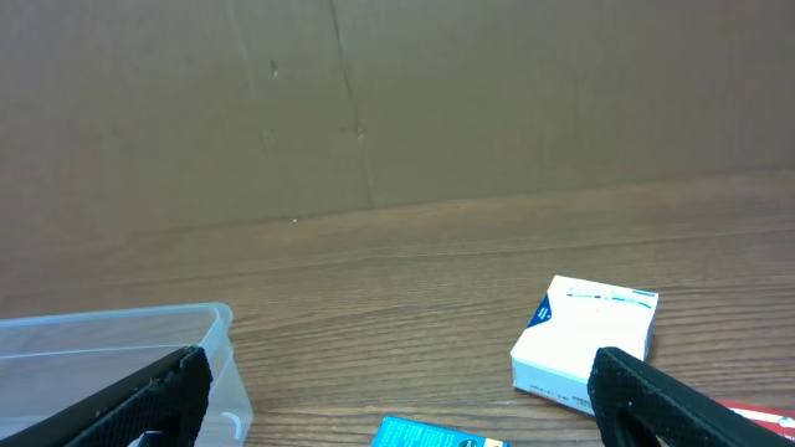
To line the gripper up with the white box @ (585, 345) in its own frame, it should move 13.3 centimetres right and 12.4 centimetres down.
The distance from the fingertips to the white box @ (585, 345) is 23.4 centimetres.
